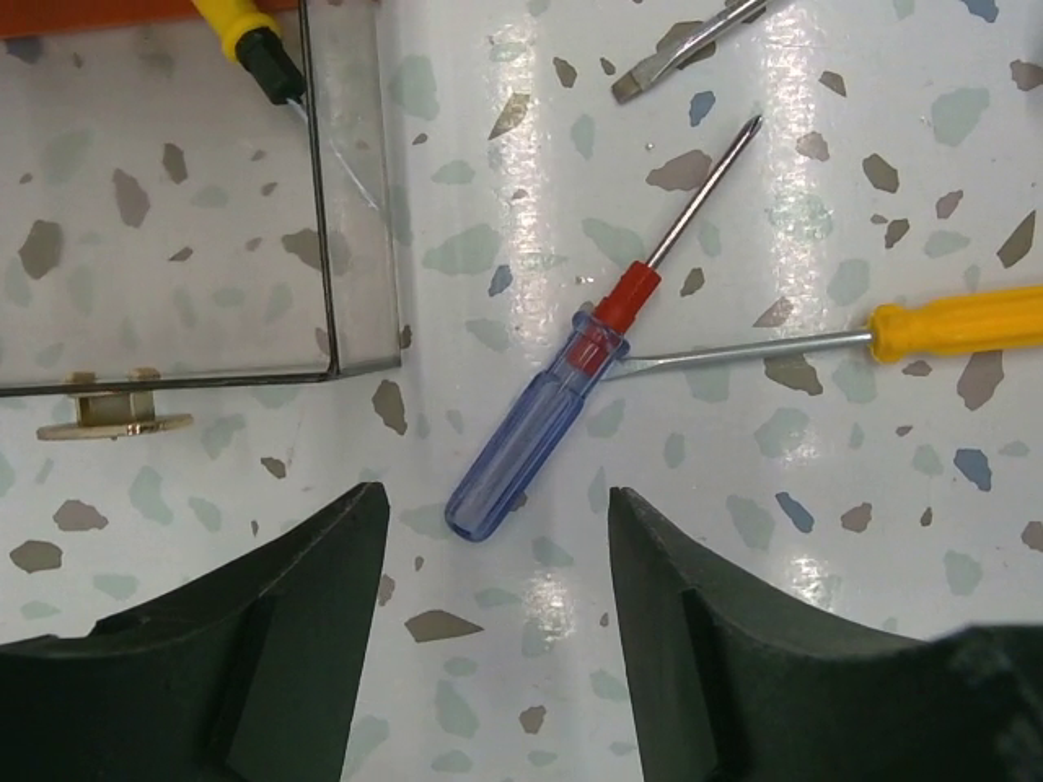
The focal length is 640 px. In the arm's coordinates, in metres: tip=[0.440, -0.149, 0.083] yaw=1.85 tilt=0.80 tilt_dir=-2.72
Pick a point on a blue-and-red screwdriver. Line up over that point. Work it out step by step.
Blue-and-red screwdriver: pixel (548, 406)
Going straight down, the gripper lands at: (532, 460)
Error right in the picture ≈ 0.005 m
Error up in the picture ≈ 0.018 m
Picture right, in the arm's axes = (cos(yaw), sin(yaw)) = (cos(1.85), sin(1.85)) = (-0.276, 0.961)
Picture up, in the arm's axes = (-sin(yaw), cos(yaw)) = (-0.961, -0.276)
Move = error right × picture right + error up × picture up = 0.005 × (-0.276, 0.961) + 0.018 × (-0.961, -0.276) = (-0.019, 0.000) m
Goal = tip + move = (0.440, -0.149) + (-0.019, 0.000) = (0.421, -0.149) m
Length of the move = √((-0.019)² + 0.000²) = 0.019 m
Lined up before moving (within 0.02 m)? 0.019 < 0.02, so yes
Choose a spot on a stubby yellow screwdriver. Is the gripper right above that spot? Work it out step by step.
Stubby yellow screwdriver: pixel (251, 39)
Going straight down, the gripper lands at: (532, 460)
Error right in the picture ≈ -0.082 m
Error up in the picture ≈ 0.130 m
Picture right, in the arm's axes = (cos(yaw), sin(yaw)) = (cos(1.85), sin(1.85)) = (-0.276, 0.961)
Picture up, in the arm's axes = (-sin(yaw), cos(yaw)) = (-0.961, -0.276)
Move = error right × picture right + error up × picture up = -0.082 × (-0.276, 0.961) + 0.130 × (-0.961, -0.276) = (-0.102, -0.115) m
Goal = tip + move = (0.440, -0.149) + (-0.102, -0.115) = (0.338, -0.264) m
Length of the move = √((-0.102)² + (-0.115)²) = 0.154 m
Lined up (within 0.02 m)? 0.154 ≥ 0.02, so no
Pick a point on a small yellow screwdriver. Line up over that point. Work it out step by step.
Small yellow screwdriver: pixel (998, 318)
Going straight down, the gripper lands at: (532, 460)
Error right in the picture ≈ 0.140 m
Error up in the picture ≈ 0.045 m
Picture right, in the arm's axes = (cos(yaw), sin(yaw)) = (cos(1.85), sin(1.85)) = (-0.276, 0.961)
Picture up, in the arm's axes = (-sin(yaw), cos(yaw)) = (-0.961, -0.276)
Move = error right × picture right + error up × picture up = 0.140 × (-0.276, 0.961) + 0.045 × (-0.961, -0.276) = (-0.082, 0.122) m
Goal = tip + move = (0.440, -0.149) + (-0.082, 0.122) = (0.358, -0.027) m
Length of the move = √((-0.082)² + 0.122²) = 0.147 m
Lined up before moving (within 0.02 m)? 0.147 ≥ 0.02, so no
